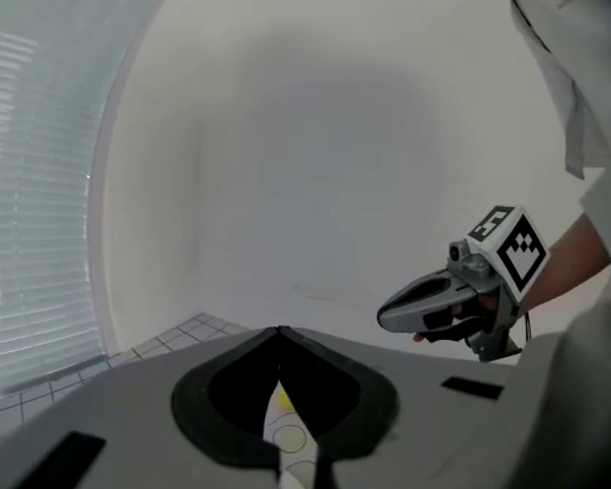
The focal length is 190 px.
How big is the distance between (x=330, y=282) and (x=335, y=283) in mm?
11

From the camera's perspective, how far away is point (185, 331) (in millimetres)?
406

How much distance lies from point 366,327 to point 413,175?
1.096 ft

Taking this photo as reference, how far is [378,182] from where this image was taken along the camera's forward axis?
37.5cm

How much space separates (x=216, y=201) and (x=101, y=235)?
1.004 feet

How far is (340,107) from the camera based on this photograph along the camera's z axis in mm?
381

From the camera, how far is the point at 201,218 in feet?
1.632

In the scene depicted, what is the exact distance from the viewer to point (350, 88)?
0.370 metres

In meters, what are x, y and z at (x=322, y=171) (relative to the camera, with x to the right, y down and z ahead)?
(0.040, -0.163, 0.403)

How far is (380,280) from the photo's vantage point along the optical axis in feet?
1.258

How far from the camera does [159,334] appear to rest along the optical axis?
1.197 feet

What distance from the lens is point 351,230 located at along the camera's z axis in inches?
15.54

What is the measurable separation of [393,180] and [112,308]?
0.655 metres

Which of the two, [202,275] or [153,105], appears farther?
[202,275]

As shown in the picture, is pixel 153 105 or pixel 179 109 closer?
pixel 153 105

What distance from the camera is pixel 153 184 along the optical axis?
344 mm

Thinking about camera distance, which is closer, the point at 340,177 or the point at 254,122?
the point at 340,177

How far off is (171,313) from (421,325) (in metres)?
0.543

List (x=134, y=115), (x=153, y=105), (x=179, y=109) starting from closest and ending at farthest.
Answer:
1. (x=134, y=115)
2. (x=153, y=105)
3. (x=179, y=109)

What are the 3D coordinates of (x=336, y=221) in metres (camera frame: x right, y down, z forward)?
(0.068, -0.050, 0.401)

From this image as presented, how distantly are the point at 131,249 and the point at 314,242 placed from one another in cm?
41.9

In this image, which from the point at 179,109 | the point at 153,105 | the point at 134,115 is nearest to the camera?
the point at 134,115

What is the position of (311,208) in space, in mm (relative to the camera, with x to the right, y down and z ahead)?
(13, -80, 414)
